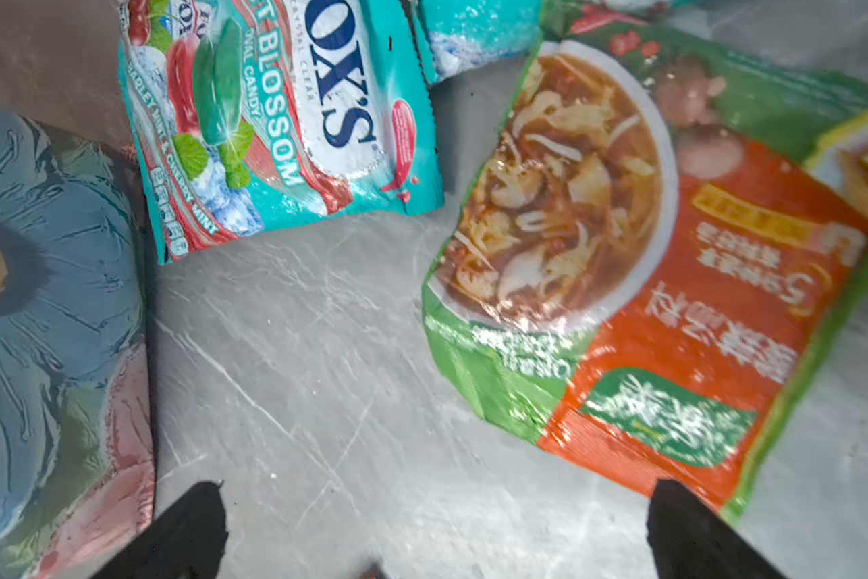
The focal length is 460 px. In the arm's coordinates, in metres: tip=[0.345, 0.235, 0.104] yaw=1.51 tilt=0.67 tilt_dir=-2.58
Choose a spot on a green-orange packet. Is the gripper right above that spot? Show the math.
Green-orange packet: pixel (644, 273)
Going straight down, the gripper lands at: (521, 402)
Offset right in the picture: about 0.042 m
Offset up in the picture: about 0.045 m
Picture right, in the arm's axes = (cos(yaw), sin(yaw)) = (cos(1.51), sin(1.51)) = (0.061, 0.998)
Picture up, in the arm's axes = (-sin(yaw), cos(yaw)) = (-0.998, 0.061)
Move = offset right * picture right + offset up * picture up = 0.042 * (0.061, 0.998) + 0.045 * (-0.998, 0.061) = (-0.042, 0.045) m
Target = tip + move = (0.345, 0.235) + (-0.042, 0.045) = (0.303, 0.280) m
Distance to move = sqrt((-0.042)^2 + 0.045^2) = 0.062 m
Lined up (within 0.02 m)? 0.062 >= 0.02, so no
